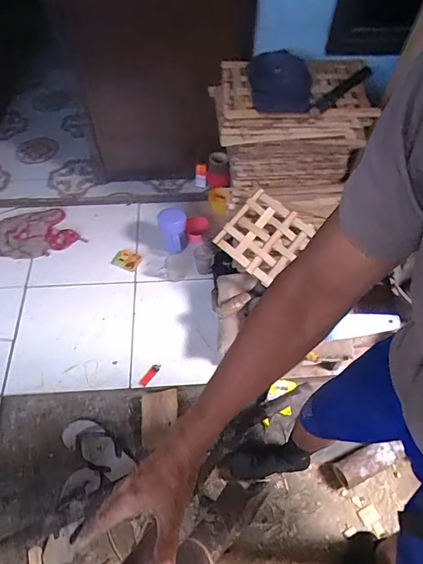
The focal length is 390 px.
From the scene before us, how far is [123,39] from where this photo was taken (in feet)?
3.48

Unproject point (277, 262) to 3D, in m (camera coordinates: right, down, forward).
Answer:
(0.200, -0.059, 1.190)

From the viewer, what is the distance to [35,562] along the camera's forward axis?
1.03m

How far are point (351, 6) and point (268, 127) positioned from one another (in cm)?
42.9

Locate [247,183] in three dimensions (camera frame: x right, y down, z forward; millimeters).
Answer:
(116, -318, 1269)

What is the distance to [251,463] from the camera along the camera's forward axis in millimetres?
1182

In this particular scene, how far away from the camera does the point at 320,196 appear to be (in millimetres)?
1224

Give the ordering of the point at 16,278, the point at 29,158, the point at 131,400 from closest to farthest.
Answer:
the point at 131,400
the point at 16,278
the point at 29,158

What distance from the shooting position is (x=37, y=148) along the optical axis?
1.65 meters

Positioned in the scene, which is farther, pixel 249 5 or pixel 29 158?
pixel 29 158

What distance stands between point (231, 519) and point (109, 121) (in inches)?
52.19

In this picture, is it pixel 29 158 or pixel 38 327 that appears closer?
pixel 38 327

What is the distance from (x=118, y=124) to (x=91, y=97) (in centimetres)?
19.8

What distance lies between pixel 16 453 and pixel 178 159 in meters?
1.30

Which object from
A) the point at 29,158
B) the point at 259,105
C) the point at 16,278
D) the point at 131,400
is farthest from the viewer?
the point at 29,158

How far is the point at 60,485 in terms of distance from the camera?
3.697 feet

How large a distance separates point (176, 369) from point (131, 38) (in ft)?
3.19

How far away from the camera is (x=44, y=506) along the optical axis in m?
1.11

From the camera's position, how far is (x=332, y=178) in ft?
4.18

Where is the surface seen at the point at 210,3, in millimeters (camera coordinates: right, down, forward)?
(-4, -793, 1122)

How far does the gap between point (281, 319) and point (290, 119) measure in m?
0.83

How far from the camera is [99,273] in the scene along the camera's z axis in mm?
1441

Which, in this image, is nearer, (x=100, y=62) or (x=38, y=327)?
(x=100, y=62)
